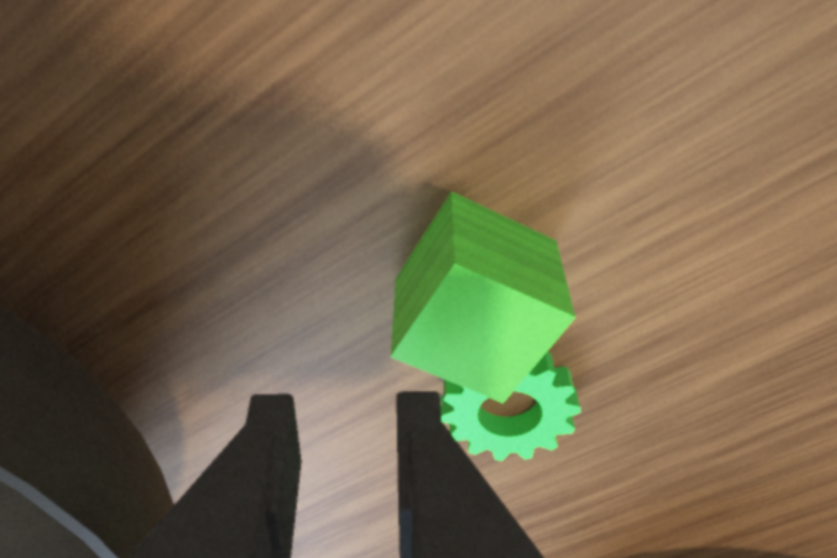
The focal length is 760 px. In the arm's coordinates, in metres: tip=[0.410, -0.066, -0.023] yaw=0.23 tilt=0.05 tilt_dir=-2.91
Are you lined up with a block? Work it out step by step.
Block: pixel (479, 299)
Where the gripper would land: (362, 296)
Error right in the picture ≈ 0.025 m
Error up in the picture ≈ 0.021 m
Picture right, in the arm's axes = (cos(yaw), sin(yaw)) = (cos(0.23), sin(0.23)) = (0.974, 0.228)
Picture up, in the arm's axes = (-sin(yaw), cos(yaw)) = (-0.228, 0.974)
Move = error right * picture right + error up * picture up = 0.025 * (0.974, 0.228) + 0.021 * (-0.228, 0.974) = (0.020, 0.026) m
Goal = tip + move = (0.410, -0.066) + (0.020, 0.026) = (0.430, -0.040) m
Length of the move = sqrt(0.020^2 + 0.026^2) = 0.033 m
Lined up (within 0.02 m)? 0.033 >= 0.02, so no
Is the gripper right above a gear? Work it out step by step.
Gear: pixel (518, 426)
Where the gripper would land: (362, 296)
Error right in the picture ≈ 0.039 m
Error up in the picture ≈ -0.039 m
Picture right, in the arm's axes = (cos(yaw), sin(yaw)) = (cos(0.23), sin(0.23)) = (0.974, 0.228)
Picture up, in the arm's axes = (-sin(yaw), cos(yaw)) = (-0.228, 0.974)
Move = error right * picture right + error up * picture up = 0.039 * (0.974, 0.228) + (-0.039) * (-0.228, 0.974) = (0.047, -0.029) m
Goal = tip + move = (0.410, -0.066) + (0.047, -0.029) = (0.457, -0.095) m
Length of the move = sqrt(0.047^2 + (-0.029)^2) = 0.055 m
Lined up (within 0.02 m)? 0.055 >= 0.02, so no
